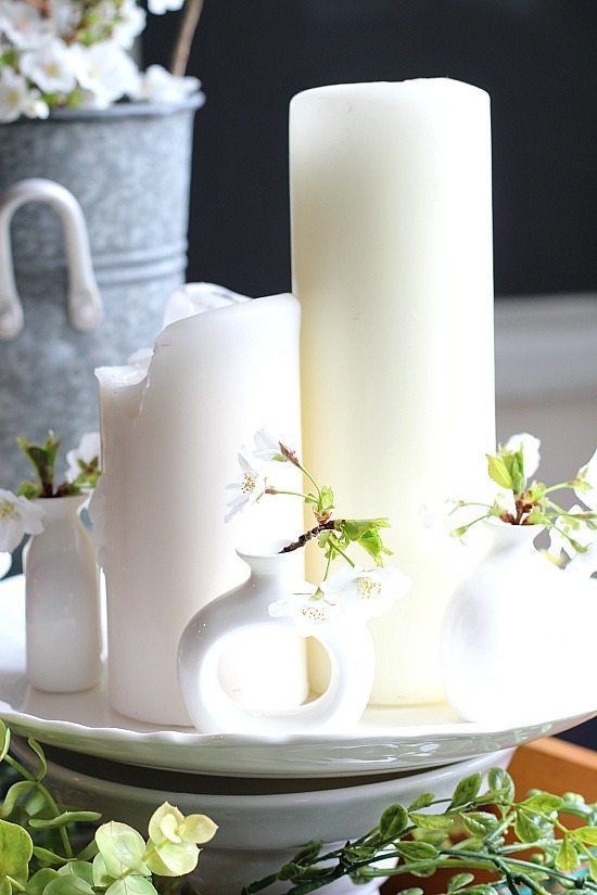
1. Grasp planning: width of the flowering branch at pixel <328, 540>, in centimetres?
approximately 5.0 centimetres
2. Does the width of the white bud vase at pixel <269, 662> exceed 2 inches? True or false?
true
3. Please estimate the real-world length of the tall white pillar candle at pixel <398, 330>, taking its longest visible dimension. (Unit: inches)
approximately 9.1 inches
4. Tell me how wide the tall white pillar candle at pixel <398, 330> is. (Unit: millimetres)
approximately 71 millimetres
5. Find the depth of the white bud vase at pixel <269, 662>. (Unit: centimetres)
approximately 75.1 centimetres
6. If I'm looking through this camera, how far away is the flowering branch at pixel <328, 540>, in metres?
approximately 0.692 metres
